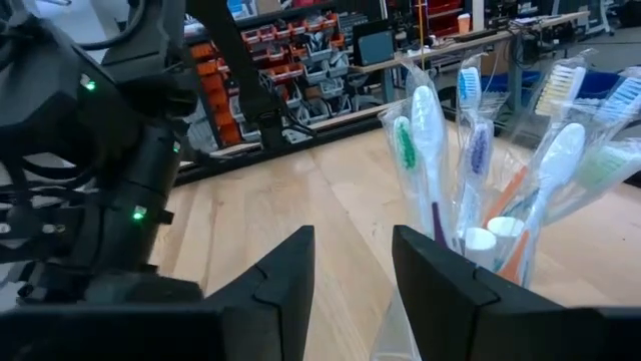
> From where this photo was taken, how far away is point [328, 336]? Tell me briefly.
The distance from the camera to point [328, 336] is 0.272m.
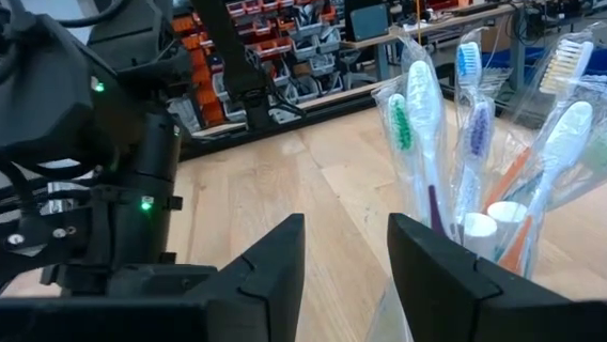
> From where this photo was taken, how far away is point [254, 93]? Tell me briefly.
The distance from the camera to point [254, 93] is 0.684m.
